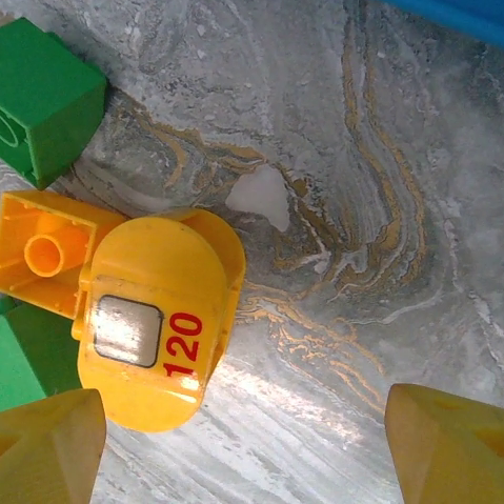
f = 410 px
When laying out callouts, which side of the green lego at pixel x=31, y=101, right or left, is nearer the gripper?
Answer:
right
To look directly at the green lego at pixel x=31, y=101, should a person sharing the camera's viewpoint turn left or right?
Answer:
left
